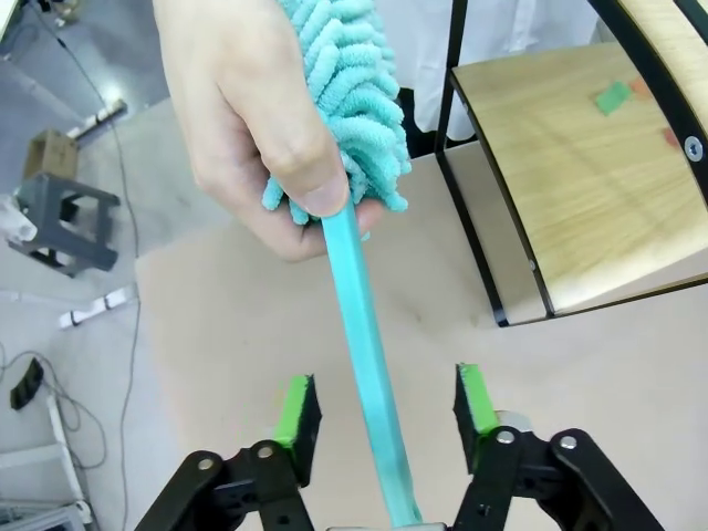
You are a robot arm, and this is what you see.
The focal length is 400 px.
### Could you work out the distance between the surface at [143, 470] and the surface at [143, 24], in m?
2.24 m

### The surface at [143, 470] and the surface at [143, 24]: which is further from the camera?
the surface at [143, 24]

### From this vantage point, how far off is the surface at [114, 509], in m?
1.27 m

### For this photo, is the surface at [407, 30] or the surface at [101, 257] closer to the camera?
the surface at [407, 30]

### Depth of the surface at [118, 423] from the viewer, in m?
1.35 m

